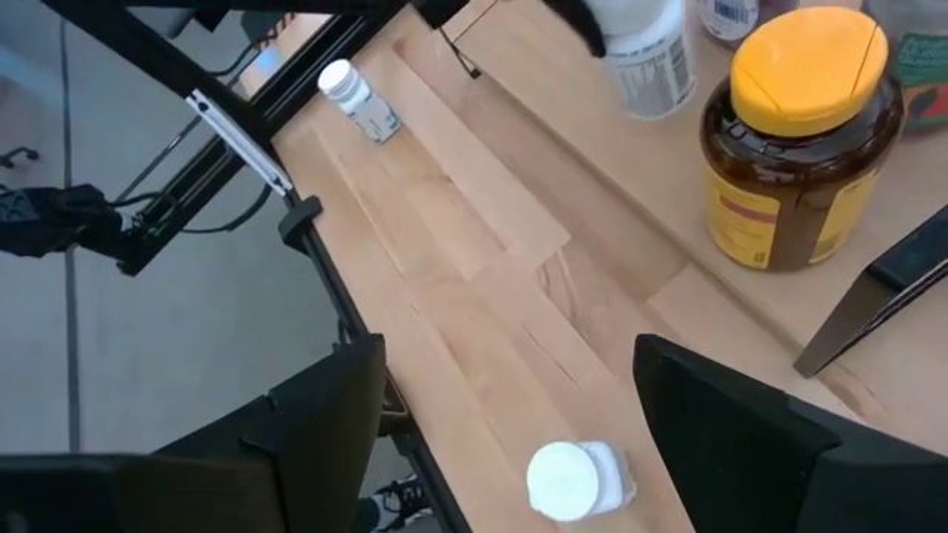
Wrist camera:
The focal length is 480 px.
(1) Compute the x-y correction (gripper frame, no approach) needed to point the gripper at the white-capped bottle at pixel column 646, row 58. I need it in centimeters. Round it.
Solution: Right by 8 cm and up by 7 cm.
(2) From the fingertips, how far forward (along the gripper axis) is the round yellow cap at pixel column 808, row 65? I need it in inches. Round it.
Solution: 4 in.
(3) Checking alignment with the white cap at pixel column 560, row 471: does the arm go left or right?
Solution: Right.
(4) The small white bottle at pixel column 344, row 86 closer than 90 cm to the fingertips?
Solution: Yes.
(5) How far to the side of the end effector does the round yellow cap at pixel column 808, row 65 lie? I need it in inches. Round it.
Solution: Right by 4 in.
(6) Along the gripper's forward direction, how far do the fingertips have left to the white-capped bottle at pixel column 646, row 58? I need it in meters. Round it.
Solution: 0.19 m.
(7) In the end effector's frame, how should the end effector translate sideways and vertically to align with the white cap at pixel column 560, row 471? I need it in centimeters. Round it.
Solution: Right by 4 cm and down by 13 cm.
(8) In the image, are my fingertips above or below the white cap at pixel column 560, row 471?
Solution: Above.
